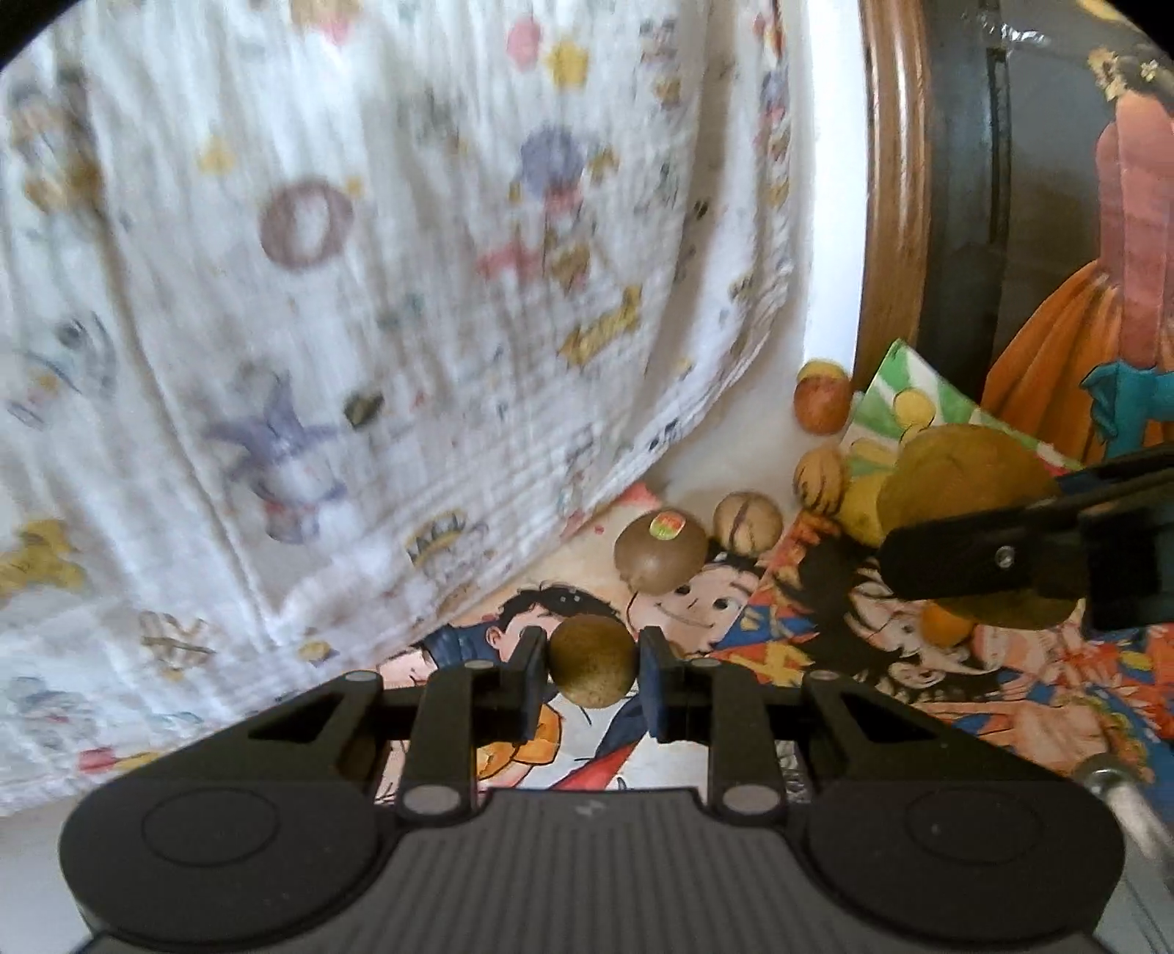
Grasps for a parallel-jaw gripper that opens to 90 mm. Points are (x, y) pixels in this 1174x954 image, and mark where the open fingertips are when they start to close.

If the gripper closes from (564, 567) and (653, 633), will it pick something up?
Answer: No

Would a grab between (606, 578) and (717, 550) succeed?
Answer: Yes

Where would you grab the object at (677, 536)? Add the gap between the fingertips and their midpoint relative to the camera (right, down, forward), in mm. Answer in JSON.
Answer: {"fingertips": [[602, 584], [714, 539]], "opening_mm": 89, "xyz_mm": [46, 34, 349]}

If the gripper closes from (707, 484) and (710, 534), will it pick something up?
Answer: No

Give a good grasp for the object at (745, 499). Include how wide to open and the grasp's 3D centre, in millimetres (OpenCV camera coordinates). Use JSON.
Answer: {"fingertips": [[705, 536], [787, 535]], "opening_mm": 62, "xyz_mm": [113, 19, 383]}

